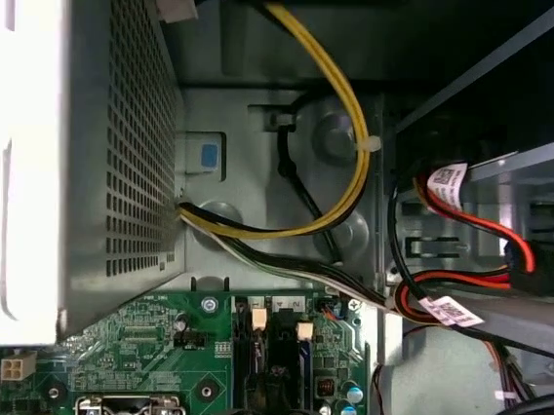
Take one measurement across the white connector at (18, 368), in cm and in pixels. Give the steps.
Actual size ≈ 1.2 cm
Edge pixels: (17, 353), (19, 379)
Size in the image = √((19 − 17)² + (379 − 353)²) = 26 px
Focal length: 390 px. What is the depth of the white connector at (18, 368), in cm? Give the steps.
Distance = focal length × actual size / size in the image = 390 × 1.2 / 26 = 18.0 cm
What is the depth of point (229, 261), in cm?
20.4
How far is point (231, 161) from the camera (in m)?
0.207
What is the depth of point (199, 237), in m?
0.205
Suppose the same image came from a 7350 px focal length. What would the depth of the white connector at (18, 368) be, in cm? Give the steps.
Distance = focal length × actual size / size in the image = 7350 × 1.2 / 26 = 339.2 cm
